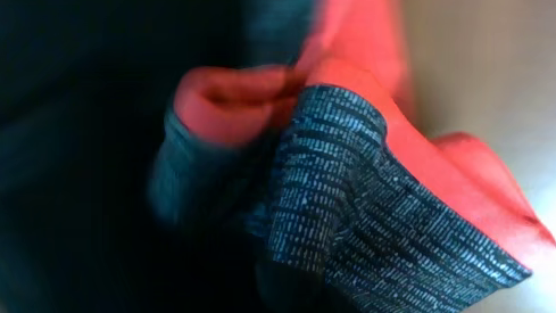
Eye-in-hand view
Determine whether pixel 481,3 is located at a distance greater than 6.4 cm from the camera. yes
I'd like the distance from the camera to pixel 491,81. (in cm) 12.6 cm
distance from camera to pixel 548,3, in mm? 115 mm
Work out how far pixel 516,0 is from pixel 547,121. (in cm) 4.2 cm
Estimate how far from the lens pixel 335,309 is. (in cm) 7.3 cm
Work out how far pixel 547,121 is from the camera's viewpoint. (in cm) 12.2 cm
